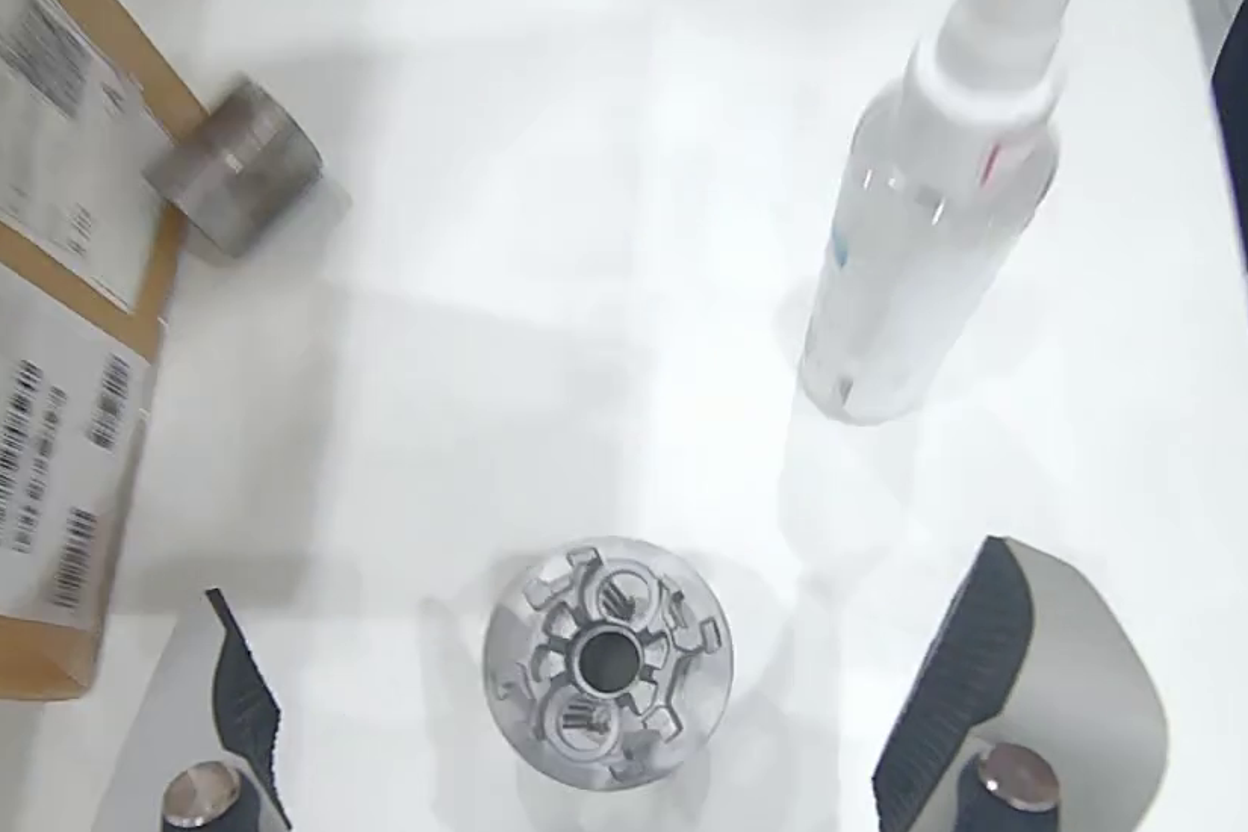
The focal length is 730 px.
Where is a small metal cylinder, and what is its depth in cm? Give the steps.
Pixel: (247, 159)
Edges: (188, 218), (291, 119)
Apparent span = sqrt((291 - 188)^2 + (218 - 119)^2) = 143 px
Real span: about 4.9 cm
Distance = focal length * real span / apparent span = 730 * 4.9 / 143 = 25.0 cm
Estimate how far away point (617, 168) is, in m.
0.25
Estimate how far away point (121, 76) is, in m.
0.23
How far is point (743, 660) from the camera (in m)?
0.21
